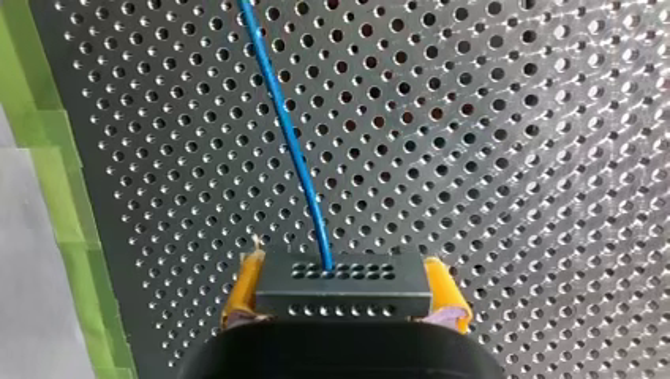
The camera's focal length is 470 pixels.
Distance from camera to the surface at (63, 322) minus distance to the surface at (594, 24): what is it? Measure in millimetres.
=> ~140 millimetres
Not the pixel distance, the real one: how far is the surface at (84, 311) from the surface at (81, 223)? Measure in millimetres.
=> ~87 millimetres
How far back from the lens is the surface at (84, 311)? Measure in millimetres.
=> ~424 millimetres
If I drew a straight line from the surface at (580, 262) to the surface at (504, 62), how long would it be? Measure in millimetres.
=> ~155 millimetres
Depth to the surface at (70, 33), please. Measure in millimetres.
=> ~342 millimetres
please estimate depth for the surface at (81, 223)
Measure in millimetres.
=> ~393 millimetres
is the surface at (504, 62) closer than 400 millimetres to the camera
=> yep
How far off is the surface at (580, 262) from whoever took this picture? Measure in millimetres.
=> ~346 millimetres
